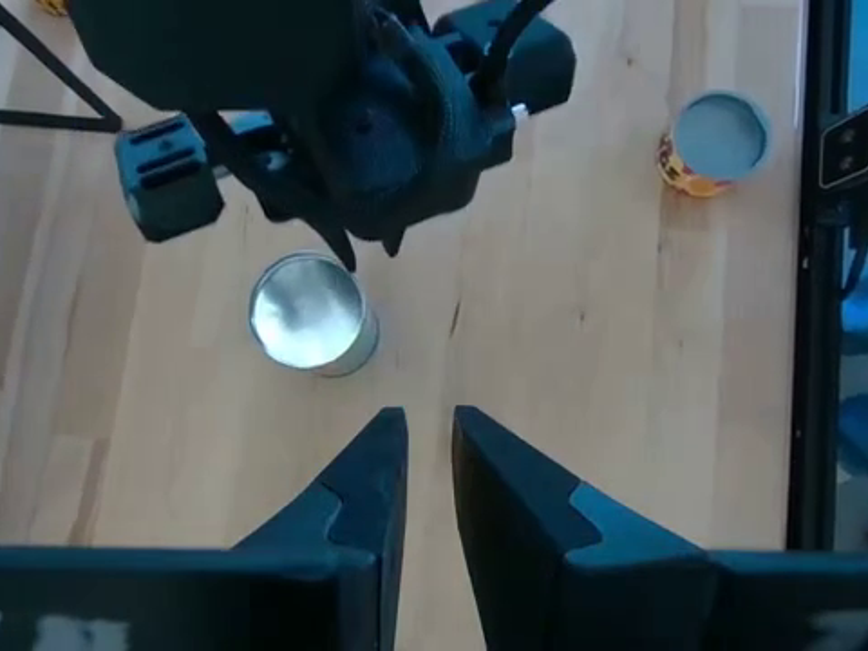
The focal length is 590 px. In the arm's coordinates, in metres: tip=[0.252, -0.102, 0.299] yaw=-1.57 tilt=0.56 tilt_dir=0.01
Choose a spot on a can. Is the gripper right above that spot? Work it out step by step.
Can: pixel (717, 138)
Going straight down, the gripper lands at: (391, 451)
Offset right in the image ~ 0.224 m
Offset up in the image ~ 0.208 m
Image right, in the arm's axes = (cos(yaw), sin(yaw)) = (cos(-1.57), sin(-1.57)) = (0.001, -1.000)
Image up, in the arm's axes = (-sin(yaw), cos(yaw)) = (1.000, 0.001)
Move = offset right * image right + offset up * image up = 0.224 * (0.001, -1.000) + 0.208 * (1.000, 0.001) = (0.208, -0.224) m
Target = tip + move = (0.252, -0.102) + (0.208, -0.224) = (0.460, -0.326) m
Length of the move = sqrt(0.208**2 + (-0.224)**2) = 0.306 m
Lined up (within 0.02 m)? 0.306 >= 0.02, so no
